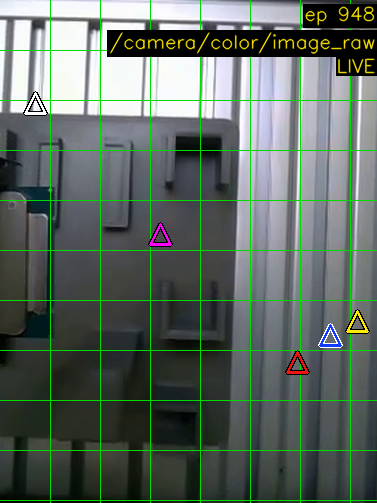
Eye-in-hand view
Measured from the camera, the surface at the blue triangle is 36.4 cm away.
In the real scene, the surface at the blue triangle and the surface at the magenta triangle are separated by 13.3 cm, point to point.
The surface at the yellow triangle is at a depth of 36.5 cm.
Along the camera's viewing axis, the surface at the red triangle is 36.4 cm out.
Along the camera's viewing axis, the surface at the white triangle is 35.2 cm out.
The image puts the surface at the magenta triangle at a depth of 35.1 cm.
